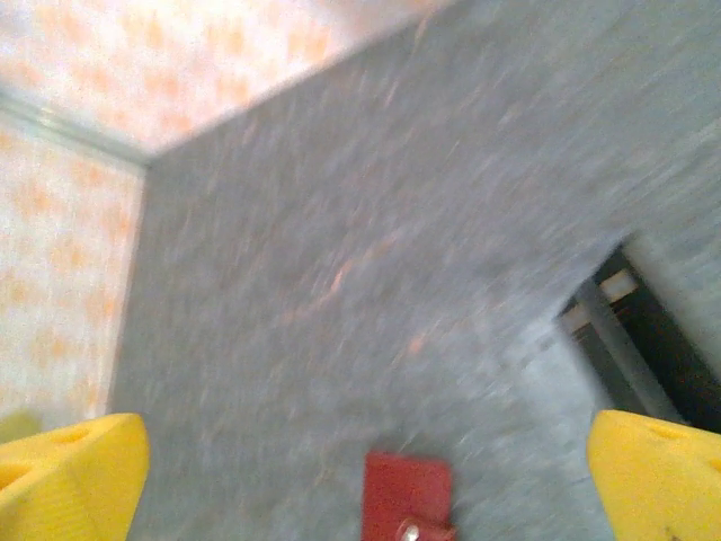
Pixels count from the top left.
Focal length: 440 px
Query: Range to the spot at x=64, y=185 (cm)? Roughly is fine.
Result: I'd say 69 cm.
Query: Estimate how far the spot at x=439, y=405 lies from the spot at x=103, y=150 in the physical scene. Use cm. Roughly is fine.
Result: Estimated: 69 cm.
Query: The spot at x=67, y=435 is how far from the spot at x=163, y=242 (cm)? Roughly is fine.
Result: Approximately 66 cm.
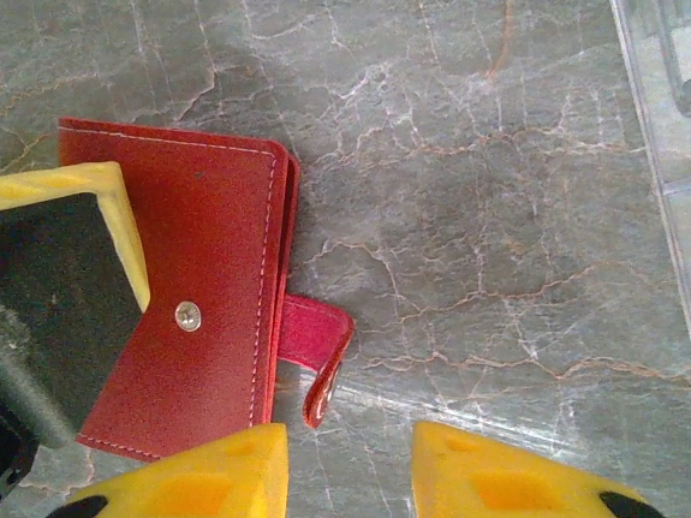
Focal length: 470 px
Query: Range to the spot at x=183, y=84 (cm)? Roughly is fine.
Result: I'd say 14 cm.
Query: Estimate how far the spot at x=119, y=72 lies from the spot at x=470, y=334 in the physical scene. Use cm. Roughly is fine.
Result: Estimated: 13 cm.
Query: The spot at x=183, y=84 is how far from the spot at x=160, y=297 (cm)? Roughly is fine.
Result: Approximately 6 cm.
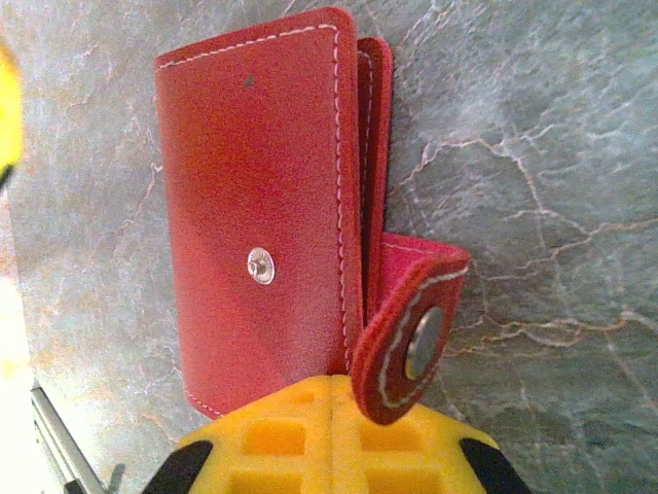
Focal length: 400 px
Query: Range to the spot at x=537, y=298 (cm)? Roughly is fine.
Result: I'd say 7 cm.
Query: Estimate how far the spot at x=326, y=33 lies from the spot at x=537, y=298 in the physical scene. Use cm. Roughly is fine.
Result: Estimated: 6 cm.
Query: The spot at x=143, y=294 is how far from the spot at x=281, y=134 (cm)? Roughly is fine.
Result: Approximately 15 cm.
